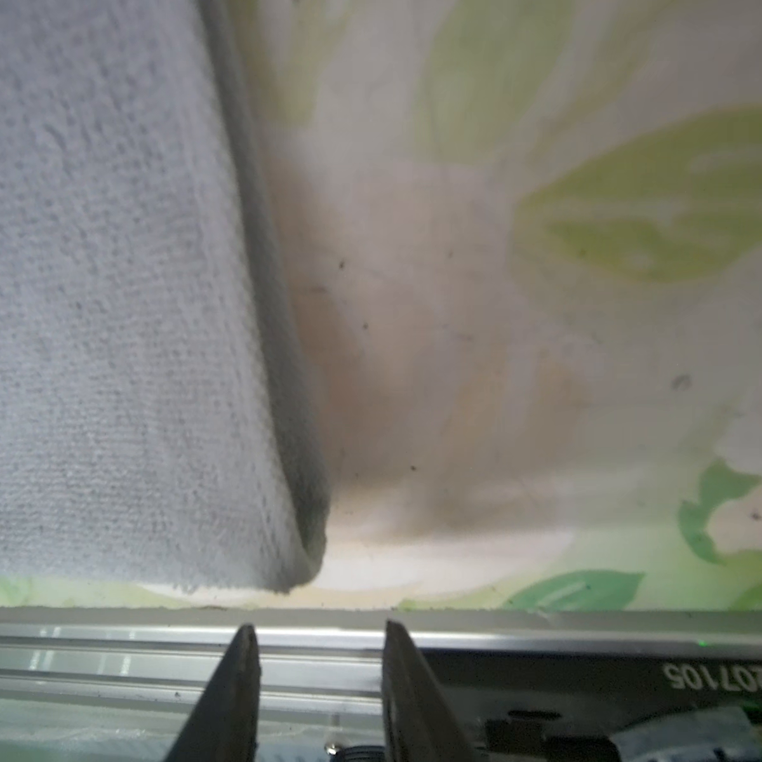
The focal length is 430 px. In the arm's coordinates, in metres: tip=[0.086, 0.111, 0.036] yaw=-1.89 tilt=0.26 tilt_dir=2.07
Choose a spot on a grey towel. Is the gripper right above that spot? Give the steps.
Grey towel: pixel (12, 379)
Going straight down, the gripper lands at: (333, 541)
Gap right in the image ≈ -0.063 m
Gap up in the image ≈ 0.050 m
Image right, in the arm's axes = (cos(yaw), sin(yaw)) = (cos(-1.89), sin(-1.89)) = (-0.314, -0.949)
Image up, in the arm's axes = (-sin(yaw), cos(yaw)) = (0.949, -0.314)
Move = gap right · image right + gap up · image up = -0.063 · (-0.314, -0.949) + 0.050 · (0.949, -0.314) = (0.067, 0.044) m
Target = tip + move = (0.086, 0.111) + (0.067, 0.044) = (0.153, 0.155) m
Distance to move = √(0.067² + 0.044²) = 0.080 m
Lined up (within 0.02 m)? 0.080 ≥ 0.02, so no
